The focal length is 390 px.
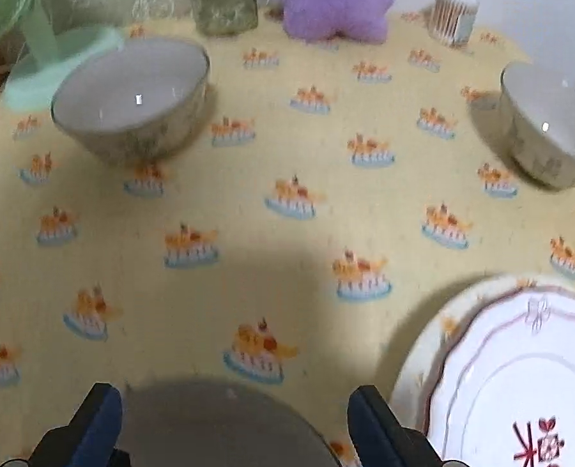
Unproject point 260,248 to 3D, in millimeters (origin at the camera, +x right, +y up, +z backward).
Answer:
(-18, -10, -265)

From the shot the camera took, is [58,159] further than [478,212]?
Yes

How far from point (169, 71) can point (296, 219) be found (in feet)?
0.548

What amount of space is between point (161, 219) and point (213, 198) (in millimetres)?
42

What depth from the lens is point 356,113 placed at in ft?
1.132

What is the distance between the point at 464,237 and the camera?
27.4 centimetres

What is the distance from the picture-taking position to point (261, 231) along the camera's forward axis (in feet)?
0.894

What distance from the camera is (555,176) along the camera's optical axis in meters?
0.268

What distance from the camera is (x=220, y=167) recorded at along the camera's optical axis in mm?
306

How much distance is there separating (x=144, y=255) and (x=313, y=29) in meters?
0.315

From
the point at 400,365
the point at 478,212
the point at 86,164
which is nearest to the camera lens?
the point at 400,365

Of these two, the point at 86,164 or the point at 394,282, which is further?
the point at 86,164

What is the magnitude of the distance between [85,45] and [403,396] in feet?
1.603

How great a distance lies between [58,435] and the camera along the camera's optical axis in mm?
74

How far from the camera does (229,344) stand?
0.228 m

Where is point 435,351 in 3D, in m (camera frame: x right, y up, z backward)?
(0.077, -0.058, -0.186)

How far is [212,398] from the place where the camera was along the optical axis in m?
0.145

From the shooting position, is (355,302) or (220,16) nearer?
(355,302)

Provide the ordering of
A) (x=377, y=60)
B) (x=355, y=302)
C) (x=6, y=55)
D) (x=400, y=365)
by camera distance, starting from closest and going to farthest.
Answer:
(x=400, y=365) → (x=355, y=302) → (x=377, y=60) → (x=6, y=55)

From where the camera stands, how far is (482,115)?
35.7 cm

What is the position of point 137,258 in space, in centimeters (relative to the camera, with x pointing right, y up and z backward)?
(-10.4, -1.6, -26.0)

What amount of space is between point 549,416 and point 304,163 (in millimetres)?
251

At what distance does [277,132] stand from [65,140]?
203 mm
